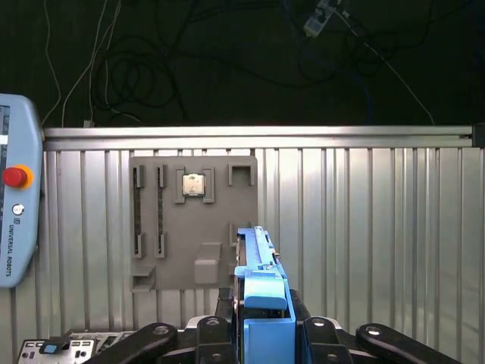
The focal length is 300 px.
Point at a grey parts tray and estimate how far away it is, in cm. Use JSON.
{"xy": [192, 201], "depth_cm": 48.5}
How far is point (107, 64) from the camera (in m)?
1.303
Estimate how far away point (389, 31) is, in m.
1.331
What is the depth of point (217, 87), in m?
1.316
